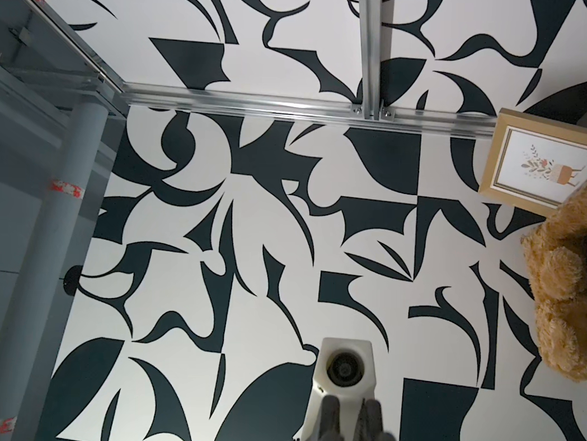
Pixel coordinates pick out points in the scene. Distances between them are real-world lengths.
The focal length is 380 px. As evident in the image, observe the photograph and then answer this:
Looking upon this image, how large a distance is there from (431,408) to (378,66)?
551 mm

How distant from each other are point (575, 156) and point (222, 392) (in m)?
0.688

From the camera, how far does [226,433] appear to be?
0.673 m

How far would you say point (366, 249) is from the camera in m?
0.712

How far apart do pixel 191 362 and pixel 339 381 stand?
1.891 ft

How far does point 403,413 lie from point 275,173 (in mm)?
490

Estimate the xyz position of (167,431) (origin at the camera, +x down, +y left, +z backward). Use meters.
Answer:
(0.342, 0.210, -0.695)

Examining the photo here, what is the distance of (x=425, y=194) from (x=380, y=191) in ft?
0.295

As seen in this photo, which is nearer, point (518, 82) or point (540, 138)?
point (540, 138)

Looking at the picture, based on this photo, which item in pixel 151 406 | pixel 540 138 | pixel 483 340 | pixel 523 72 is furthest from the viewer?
pixel 151 406

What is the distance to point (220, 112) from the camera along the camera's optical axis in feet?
2.777

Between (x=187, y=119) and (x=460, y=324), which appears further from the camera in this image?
(x=187, y=119)

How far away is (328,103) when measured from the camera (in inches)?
30.50

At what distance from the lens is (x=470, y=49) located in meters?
0.562

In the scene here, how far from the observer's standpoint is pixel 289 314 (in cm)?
70.7

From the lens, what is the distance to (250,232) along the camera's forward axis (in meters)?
0.766

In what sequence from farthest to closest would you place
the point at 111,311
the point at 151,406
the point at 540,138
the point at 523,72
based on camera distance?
the point at 111,311 > the point at 151,406 > the point at 523,72 > the point at 540,138

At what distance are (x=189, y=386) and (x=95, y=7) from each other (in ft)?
1.984

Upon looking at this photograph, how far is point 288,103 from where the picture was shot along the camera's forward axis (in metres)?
0.794

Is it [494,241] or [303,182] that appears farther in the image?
[303,182]

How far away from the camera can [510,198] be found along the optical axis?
594 mm

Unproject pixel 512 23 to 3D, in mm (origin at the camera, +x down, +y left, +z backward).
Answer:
(-266, -316, -502)

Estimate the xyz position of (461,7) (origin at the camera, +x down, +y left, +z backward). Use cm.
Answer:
(-28.0, -23.8, -50.4)
